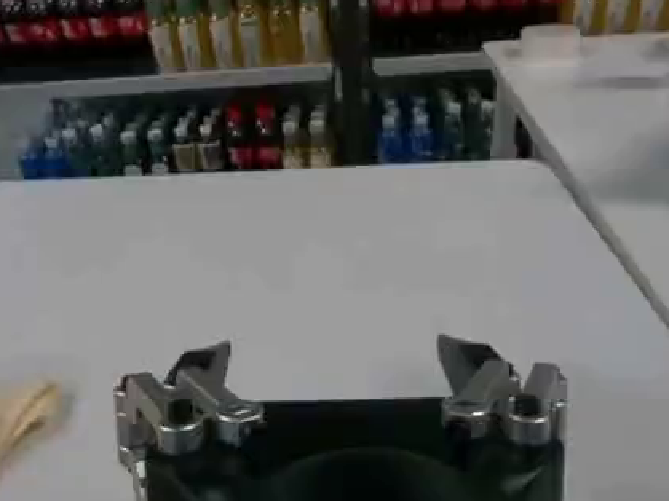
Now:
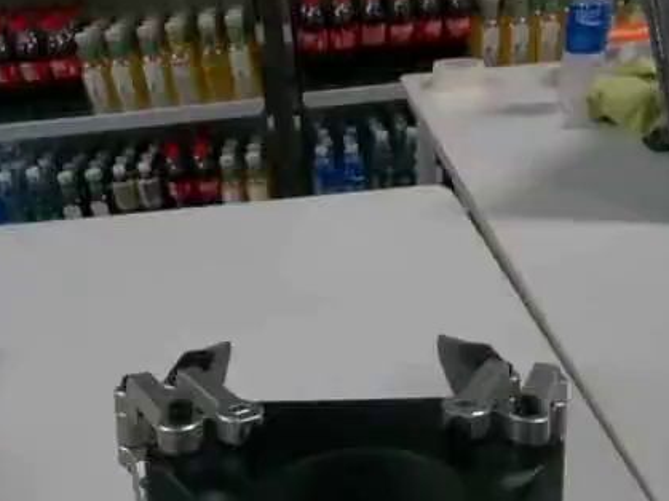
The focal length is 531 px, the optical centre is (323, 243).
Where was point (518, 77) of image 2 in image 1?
[616, 48]
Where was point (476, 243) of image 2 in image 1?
[579, 226]
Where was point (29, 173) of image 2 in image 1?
[93, 131]
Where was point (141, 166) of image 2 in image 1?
[203, 129]
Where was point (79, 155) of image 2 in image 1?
[142, 115]
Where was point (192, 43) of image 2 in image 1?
[261, 3]
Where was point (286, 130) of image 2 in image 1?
[353, 99]
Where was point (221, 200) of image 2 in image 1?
[281, 166]
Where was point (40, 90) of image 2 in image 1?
[108, 46]
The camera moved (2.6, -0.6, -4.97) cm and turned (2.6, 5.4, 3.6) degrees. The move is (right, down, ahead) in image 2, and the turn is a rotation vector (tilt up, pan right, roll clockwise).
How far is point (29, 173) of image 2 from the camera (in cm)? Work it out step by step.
In image 1: (93, 131)
Lens distortion: small
Corrected for the turn = (93, 131) rotated by (-2.6, -5.4, -3.6) degrees = (27, 168)
Shift in y = 168 - 173 = -5 px, too small to triangulate
Depth: about 139.2 cm
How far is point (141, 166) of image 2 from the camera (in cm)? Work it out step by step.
In image 1: (203, 129)
Lens distortion: small
Corrected for the turn = (203, 129) rotated by (-2.6, -5.4, -3.6) degrees = (144, 161)
Shift in y = 161 - 166 = -5 px, too small to triangulate
Depth: about 140.9 cm
